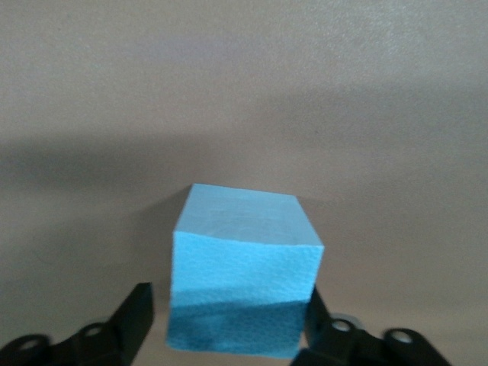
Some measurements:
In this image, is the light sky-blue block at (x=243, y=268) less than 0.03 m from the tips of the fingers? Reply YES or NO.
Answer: NO
